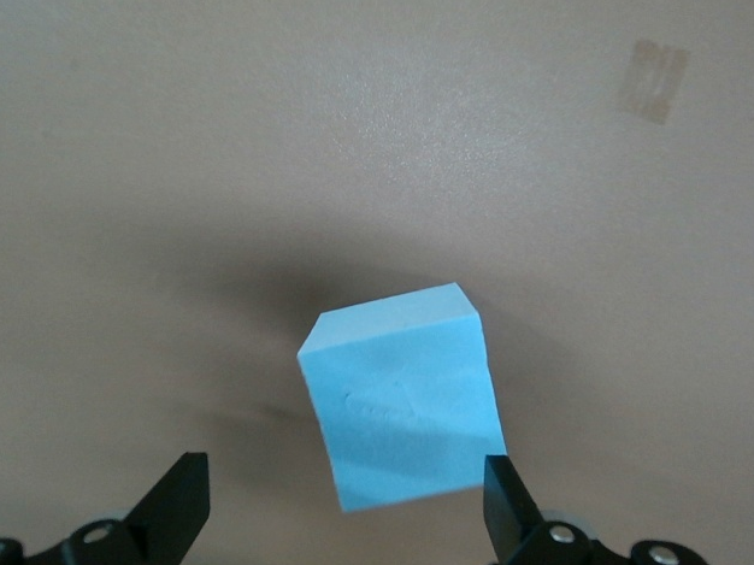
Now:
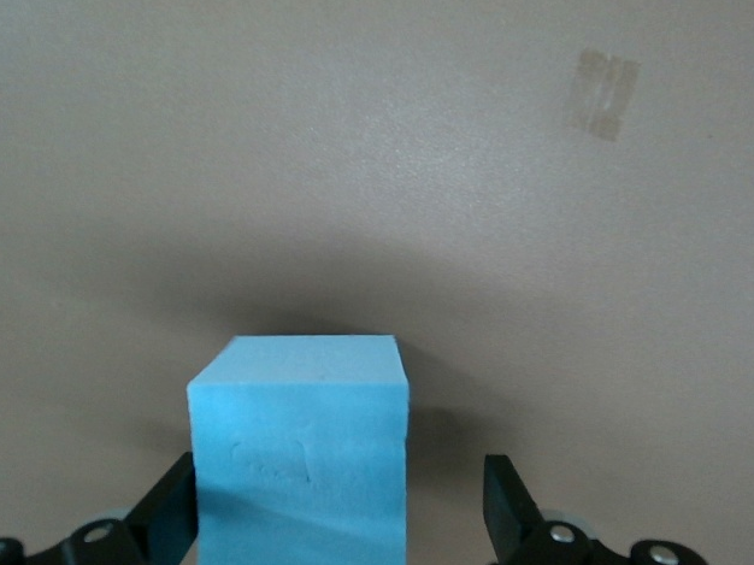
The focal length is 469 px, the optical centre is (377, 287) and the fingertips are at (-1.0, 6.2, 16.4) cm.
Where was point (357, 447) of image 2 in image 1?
[447, 377]
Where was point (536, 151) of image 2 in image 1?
[591, 134]
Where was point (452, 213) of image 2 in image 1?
[514, 192]
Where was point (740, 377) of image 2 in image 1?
out of view
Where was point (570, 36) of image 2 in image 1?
[626, 27]
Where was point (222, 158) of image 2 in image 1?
[305, 143]
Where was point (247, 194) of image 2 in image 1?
[328, 176]
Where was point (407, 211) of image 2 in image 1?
[473, 190]
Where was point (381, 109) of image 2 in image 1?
[451, 97]
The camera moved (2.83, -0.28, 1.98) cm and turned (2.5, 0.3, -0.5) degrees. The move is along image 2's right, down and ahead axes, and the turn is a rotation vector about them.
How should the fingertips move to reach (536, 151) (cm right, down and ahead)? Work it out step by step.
Match in image 1: (591, 134)
Lens distortion: small
Without the rotation = (591, 134) rotated by (-2.5, -0.3, 0.5) degrees = (586, 158)
Disparity in x = 586 - 536 = 50 px
Pixels from centre = 586 - 377 = 209 px
Depth = (focal length × move right - pixels from centre × move ahead) / disparity = (469 × 2.83 - 209 × 1.98) / 50 = (1327.27 - 413.82) / 50 = 913.45 / 50 = 18.3 cm
Right of the camera = (x - centre x) × depth / focal length = (536 - 377) × 18.3 / 469 = 6.2 cm
Down from the camera = (y - centre y) × depth / focal length = (151 - 287) × 18.3 / 469 = -5.3 cm
From the fingertips = (right, down, depth) - fingertips = (6.2, -5.3, 18.3) - (-1.0, 6.2, 16.4) = (7.2, -11.5, 1.9) cm
Is that point where the fingertips would close? no
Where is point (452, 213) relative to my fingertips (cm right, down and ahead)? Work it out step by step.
Match in image 1: (514, 192)
Lens distortion: small
Without the rotation = (514, 192) rotated by (-2.5, -0.3, 0.5) degrees = (511, 214)
Disparity in x = 511 - 452 = 59 px
Pixels from centre = 511 - 377 = 134 px
Depth = (focal length × move right - pixels from centre × move ahead) / disparity = (469 × 2.83 - 134 × 1.98) / 59 = (1327.27 - 265.32) / 59 = 1061.95 / 59 = 18.0 cm
Right of the camera = (x - centre x) × depth / focal length = (452 - 377) × 18.0 / 469 = 2.9 cm
Down from the camera = (y - centre y) × depth / focal length = (213 - 287) × 18.0 / 469 = -2.8 cm
From the fingertips = (right, down, depth) - fingertips = (2.9, -2.8, 18.0) - (-1.0, 6.2, 16.4) = (3.9, -9.0, 1.6) cm
Is that point where the fingertips would close? no
